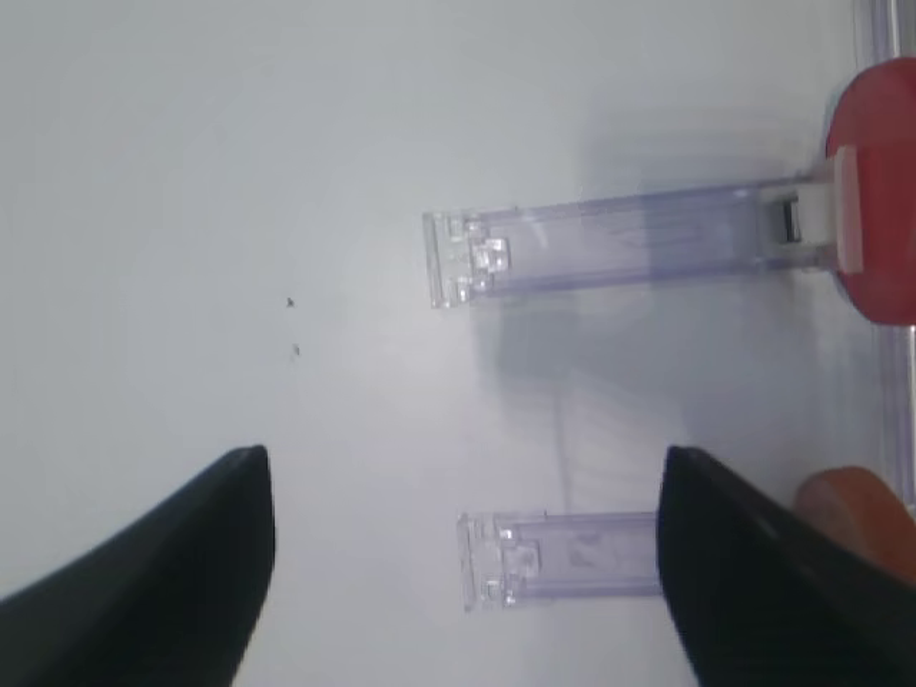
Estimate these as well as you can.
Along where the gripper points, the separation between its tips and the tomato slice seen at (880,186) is 10.4 cm.
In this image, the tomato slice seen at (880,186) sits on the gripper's right.
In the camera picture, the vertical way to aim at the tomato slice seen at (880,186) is up.
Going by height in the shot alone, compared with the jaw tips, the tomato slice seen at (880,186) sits higher.
